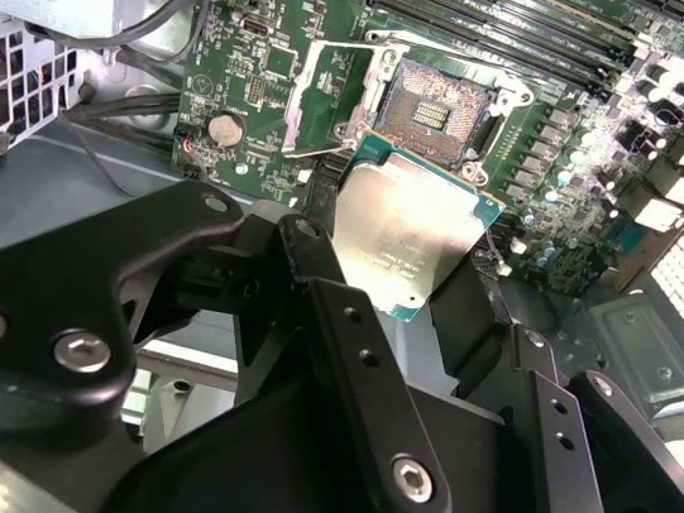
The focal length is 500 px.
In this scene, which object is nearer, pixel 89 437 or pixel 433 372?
pixel 89 437

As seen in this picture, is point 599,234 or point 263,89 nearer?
point 263,89

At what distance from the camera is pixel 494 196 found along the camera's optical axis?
0.324 meters

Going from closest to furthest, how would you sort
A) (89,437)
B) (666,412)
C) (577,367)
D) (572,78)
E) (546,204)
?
(89,437) < (666,412) < (572,78) < (577,367) < (546,204)

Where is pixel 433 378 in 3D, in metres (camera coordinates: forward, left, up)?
(0.261, -0.048, -0.064)

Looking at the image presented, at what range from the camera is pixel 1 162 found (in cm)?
27.9

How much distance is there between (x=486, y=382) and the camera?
114 mm

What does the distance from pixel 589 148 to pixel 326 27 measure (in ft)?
0.568

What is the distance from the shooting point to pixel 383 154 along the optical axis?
0.143 m

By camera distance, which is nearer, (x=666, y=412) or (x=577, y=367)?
(x=666, y=412)

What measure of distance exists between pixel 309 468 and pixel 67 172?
0.938 ft

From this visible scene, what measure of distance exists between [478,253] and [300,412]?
9.2 cm

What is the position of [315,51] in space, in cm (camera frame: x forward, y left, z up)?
(28.0, 1.5, 11.4)

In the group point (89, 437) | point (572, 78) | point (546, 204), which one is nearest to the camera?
point (89, 437)

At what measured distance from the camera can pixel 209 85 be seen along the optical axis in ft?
0.971

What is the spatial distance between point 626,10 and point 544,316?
18.8cm

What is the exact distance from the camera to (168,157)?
13.27 inches

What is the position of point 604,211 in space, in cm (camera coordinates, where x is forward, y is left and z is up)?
(32.4, -17.4, 3.0)

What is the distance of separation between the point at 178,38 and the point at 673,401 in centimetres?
33.3

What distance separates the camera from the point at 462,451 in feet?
0.267

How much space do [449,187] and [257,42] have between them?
188 millimetres

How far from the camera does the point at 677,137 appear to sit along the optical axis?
29.2 cm

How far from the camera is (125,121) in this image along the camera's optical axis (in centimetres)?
33.0
